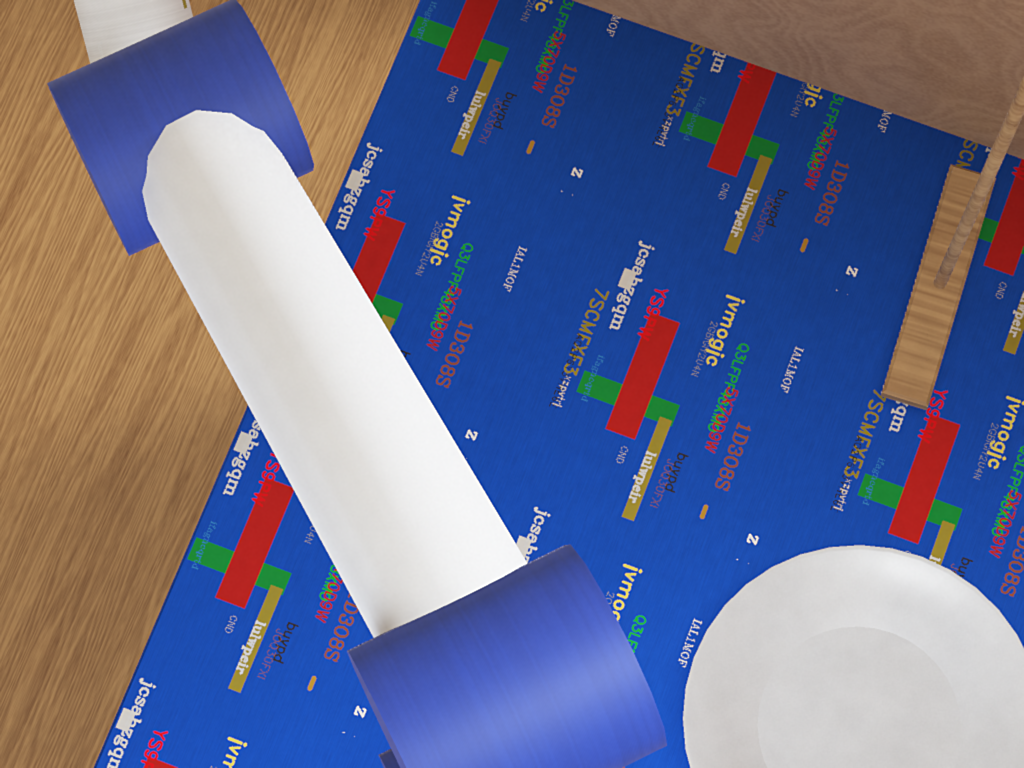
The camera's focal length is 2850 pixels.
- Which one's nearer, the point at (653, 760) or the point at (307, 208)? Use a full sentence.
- In this photo, of the point at (653, 760) and the point at (307, 208), the one closer to the camera is the point at (307, 208).
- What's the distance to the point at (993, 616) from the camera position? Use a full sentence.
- In this image, the depth of the point at (993, 616) is roughly 5.7 feet.
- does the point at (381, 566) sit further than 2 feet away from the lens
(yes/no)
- yes
